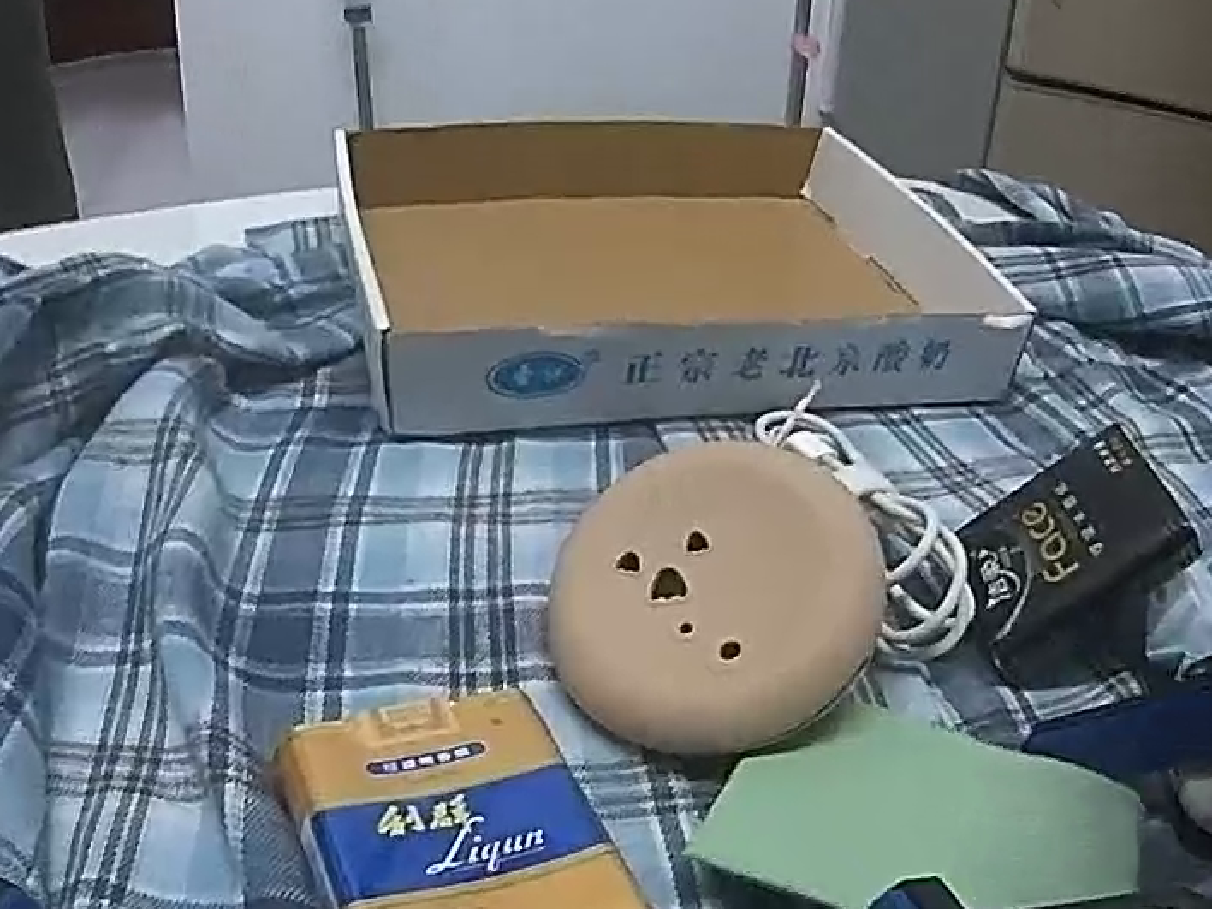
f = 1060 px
(1) Imagine the robot picked up the cardboard box at x=545, y=271 and placed it at the round tan disc at x=716, y=596. Would it have moved the object closer to the camera or farther from the camera?
Solution: closer
(2) which direction does the cardboard box at x=545, y=271 need to be dragged to reach the striped cloth at x=12, y=526, right or left?
Solution: left
(3) Moving the cardboard box at x=545, y=271 toward the green cloth at x=879, y=796: is that a move to the left or to the right in this view?
Solution: right
